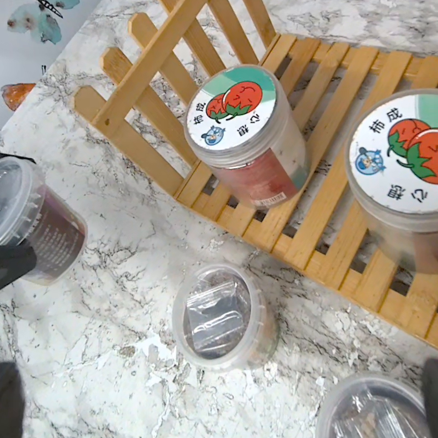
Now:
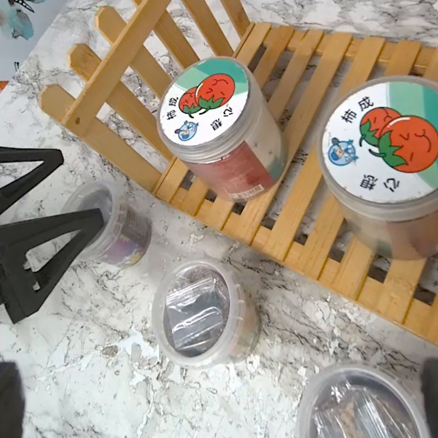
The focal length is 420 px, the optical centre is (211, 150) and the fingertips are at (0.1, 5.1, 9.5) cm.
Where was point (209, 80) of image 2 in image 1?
[236, 87]
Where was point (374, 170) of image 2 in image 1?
[402, 181]
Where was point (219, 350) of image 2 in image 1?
[238, 355]
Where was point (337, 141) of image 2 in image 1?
[364, 151]
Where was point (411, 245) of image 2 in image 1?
[435, 258]
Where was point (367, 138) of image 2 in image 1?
[395, 148]
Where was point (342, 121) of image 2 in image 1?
[370, 131]
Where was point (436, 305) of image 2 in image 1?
out of view
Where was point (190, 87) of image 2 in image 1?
[217, 93]
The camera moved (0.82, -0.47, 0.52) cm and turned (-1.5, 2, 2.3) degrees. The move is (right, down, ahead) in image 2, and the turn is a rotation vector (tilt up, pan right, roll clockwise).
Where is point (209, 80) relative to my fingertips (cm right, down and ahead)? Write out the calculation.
Same point in image 1: (236, 87)
Lens distortion: small
Without the rotation = (236, 87) rotated by (1.5, -2, -2.3) degrees = (219, 75)
Disparity in x = 219 - 209 = 10 px
Pixels from centre = 219 - 211 = 8 px
Depth = (focal length * move right - pixels from centre * move ahead) / disparity = (420 * 0.82 - 8 * 0.52) / 10 = (344.4 - 4.16) / 10 = 340.24 / 10 = 34.0 cm
Right of the camera ≈ -0.2 cm
Down from the camera ≈ -5.3 cm
From the fingertips = (right, down, depth) - fingertips = (-0.2, -5.3, 34.0) - (0.1, 5.1, 9.5) = (-0.3, -10.4, 24.5) cm
If I closed now, would that point be between the fingertips? no
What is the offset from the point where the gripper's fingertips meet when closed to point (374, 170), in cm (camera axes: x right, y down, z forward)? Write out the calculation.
Same point in image 1: (402, 181)
Lens distortion: small
Without the rotation = (402, 181) rotated by (1.5, -2, -2.3) degrees = (385, 162)
Disparity in x = 385 - 374 = 11 px
Pixels from centre = 385 - 211 = 174 px
Depth = (focal length * move right - pixels from centre * move ahead) / disparity = (420 * 0.82 - 174 * 0.52) / 11 = (344.4 - 90.48) / 11 = 253.92 / 11 = 23.1 cm
Right of the camera = (x - centre x) * depth / focal length = (374 - 211) * 23.1 / 420 = 9.0 cm
Down from the camera = (y - centre y) * depth / focal length = (170 - 150) * 23.1 / 420 = 1.1 cm
From the fingertips = (right, down, depth) - fingertips = (9.0, 1.1, 23.1) - (0.1, 5.1, 9.5) = (8.9, -4.0, 13.6) cm
If I closed now, would that point be between the fingertips? no
